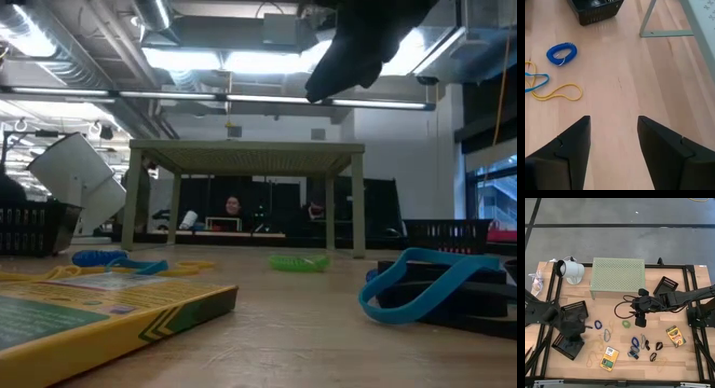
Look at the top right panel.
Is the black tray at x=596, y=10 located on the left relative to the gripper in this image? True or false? true
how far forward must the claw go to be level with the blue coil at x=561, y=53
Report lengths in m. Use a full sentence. Counting only the direction the gripper points, the blue coil at x=561, y=53 is ahead of the jaw tips by 0.246 m.
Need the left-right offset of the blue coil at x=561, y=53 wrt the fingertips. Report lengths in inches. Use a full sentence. The left/right gap between the gripper fingers and the blue coil at x=561, y=53 measures 3.4 in to the left.
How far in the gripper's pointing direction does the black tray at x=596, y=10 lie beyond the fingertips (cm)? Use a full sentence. The approach depth from the fingertips to the black tray at x=596, y=10 is about 28.4 cm.
